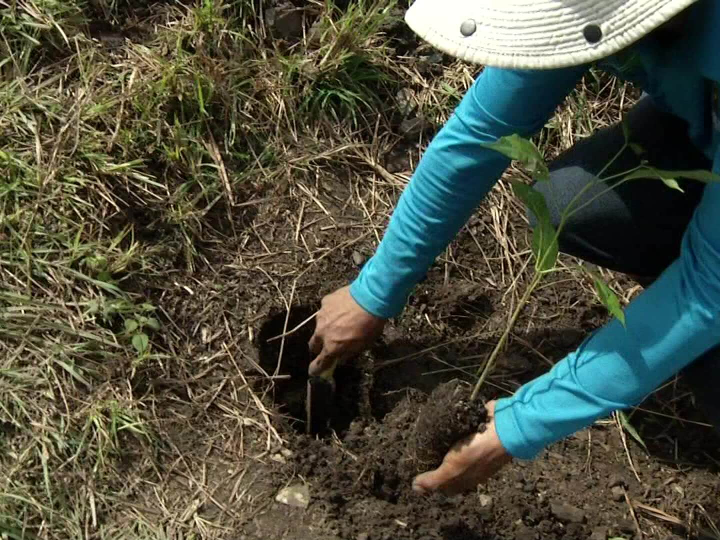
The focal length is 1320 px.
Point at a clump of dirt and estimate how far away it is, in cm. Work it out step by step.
Pixel: (442, 427)
Edges: (403, 475), (471, 388)
Size in pixels = √((471 − 403)² + (475 − 388)²) = 110 px
Actual size ≈ 13.9 cm
Distance from the camera = focal length × actual size ÷ size in pixels = 1320 × 13.9 ÷ 110 = 166.8 cm
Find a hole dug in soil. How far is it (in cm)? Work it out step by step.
Pixel: (300, 380)
Edges: (268, 318), (343, 431)
Size in pixels = √((343 − 268)² + (431 − 318)²) = 136 px
Actual size ≈ 19.9 cm
Distance from the camera = focal length × actual size ÷ size in pixels = 1320 × 19.9 ÷ 136 = 193.1 cm
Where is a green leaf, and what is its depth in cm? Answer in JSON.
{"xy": [674, 174], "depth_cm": 141.8}
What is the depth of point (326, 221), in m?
2.04
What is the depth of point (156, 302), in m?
1.90
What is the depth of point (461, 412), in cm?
162.5
